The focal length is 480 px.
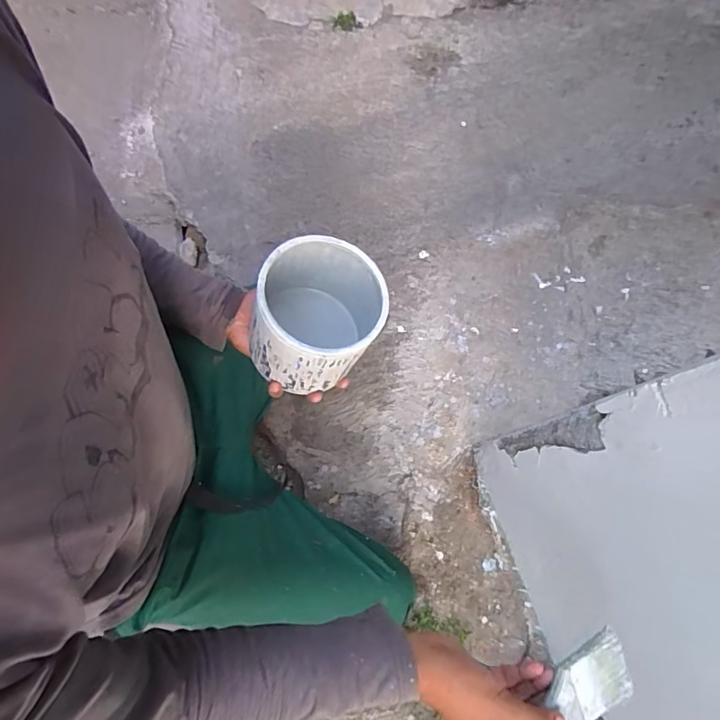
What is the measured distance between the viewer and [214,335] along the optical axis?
567mm

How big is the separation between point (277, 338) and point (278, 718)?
0.317 meters

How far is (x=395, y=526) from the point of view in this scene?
760 mm

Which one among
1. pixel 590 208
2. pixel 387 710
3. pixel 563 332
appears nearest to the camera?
pixel 387 710

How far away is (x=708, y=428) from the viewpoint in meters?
0.373

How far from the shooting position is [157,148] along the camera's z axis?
3.395ft

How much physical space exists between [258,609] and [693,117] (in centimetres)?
128.8

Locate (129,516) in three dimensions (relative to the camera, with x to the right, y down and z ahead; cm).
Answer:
(-15.1, 10.3, 31.3)

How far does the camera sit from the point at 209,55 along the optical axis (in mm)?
1094

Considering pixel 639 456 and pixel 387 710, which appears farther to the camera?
pixel 387 710

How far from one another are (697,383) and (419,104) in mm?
904

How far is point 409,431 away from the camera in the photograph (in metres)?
0.816

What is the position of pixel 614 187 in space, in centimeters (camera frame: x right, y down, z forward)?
(52.3, -35.5, 98.0)

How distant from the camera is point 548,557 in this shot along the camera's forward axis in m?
0.683

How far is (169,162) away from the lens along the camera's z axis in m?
1.028

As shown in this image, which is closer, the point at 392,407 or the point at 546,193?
the point at 392,407

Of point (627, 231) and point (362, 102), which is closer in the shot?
point (627, 231)

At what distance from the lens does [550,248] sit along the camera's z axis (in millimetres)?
928

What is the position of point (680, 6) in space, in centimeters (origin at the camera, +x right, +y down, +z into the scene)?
(76.8, -84.8, 114.2)

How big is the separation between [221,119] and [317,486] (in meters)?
0.797

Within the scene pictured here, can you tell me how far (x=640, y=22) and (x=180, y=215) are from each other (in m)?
1.138

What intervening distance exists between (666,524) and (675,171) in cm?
86.2

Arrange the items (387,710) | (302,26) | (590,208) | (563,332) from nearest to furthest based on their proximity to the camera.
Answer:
(387,710), (563,332), (590,208), (302,26)
